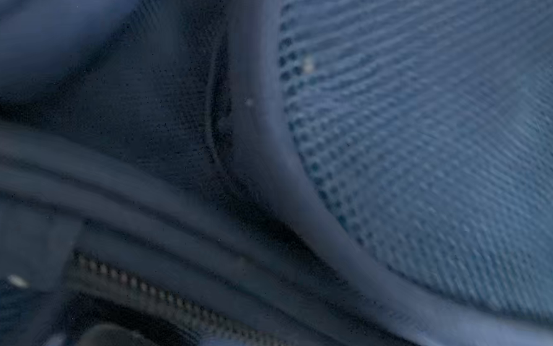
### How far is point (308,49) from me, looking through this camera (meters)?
0.064m or so.

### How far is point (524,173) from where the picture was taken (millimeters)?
Point (524,173) sits about 95mm away.

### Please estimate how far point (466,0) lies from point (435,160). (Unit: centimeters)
Around 3.0cm, point to point.

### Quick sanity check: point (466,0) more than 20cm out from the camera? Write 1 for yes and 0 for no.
0

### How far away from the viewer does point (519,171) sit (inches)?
Roughly 3.7in.

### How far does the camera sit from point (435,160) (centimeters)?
7.9cm.

